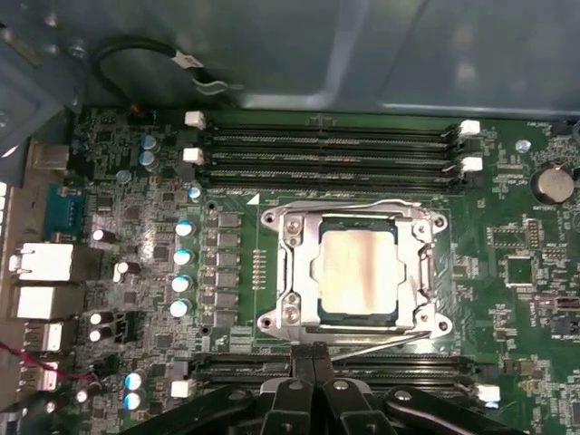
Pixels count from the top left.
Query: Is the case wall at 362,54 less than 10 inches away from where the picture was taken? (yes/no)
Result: Yes
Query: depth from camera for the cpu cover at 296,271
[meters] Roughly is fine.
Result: Roughly 0.19 meters.
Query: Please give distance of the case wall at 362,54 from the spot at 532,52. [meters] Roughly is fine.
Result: About 0.07 meters, straight-line.
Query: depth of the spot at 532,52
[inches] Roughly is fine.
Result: Looks like 6 inches.
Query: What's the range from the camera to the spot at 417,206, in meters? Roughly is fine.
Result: Maybe 0.20 meters.
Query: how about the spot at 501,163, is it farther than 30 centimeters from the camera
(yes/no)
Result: No
